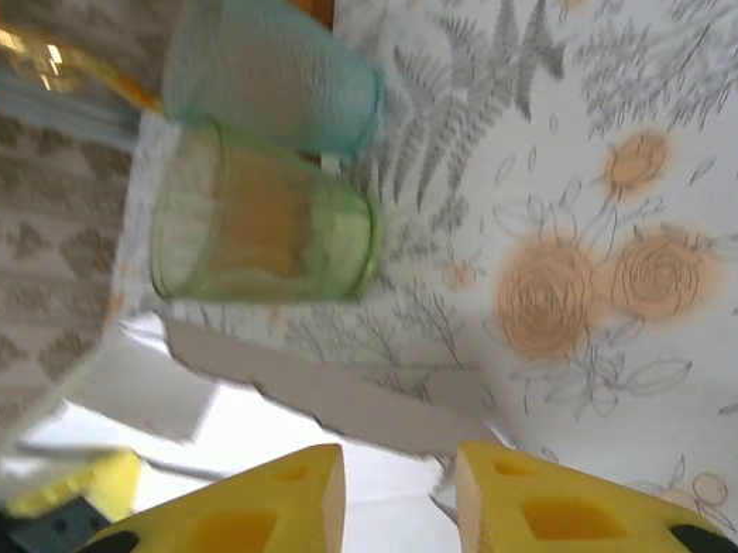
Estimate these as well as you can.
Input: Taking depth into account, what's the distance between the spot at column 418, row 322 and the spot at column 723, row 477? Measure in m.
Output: roughly 0.132 meters
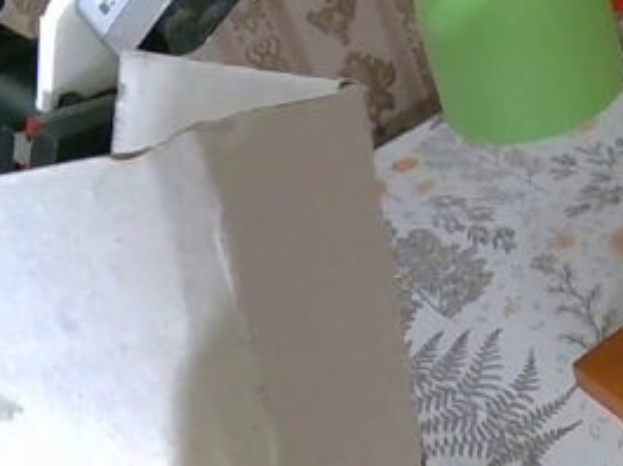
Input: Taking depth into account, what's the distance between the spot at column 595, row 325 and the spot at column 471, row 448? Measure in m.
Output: roughly 0.108 meters
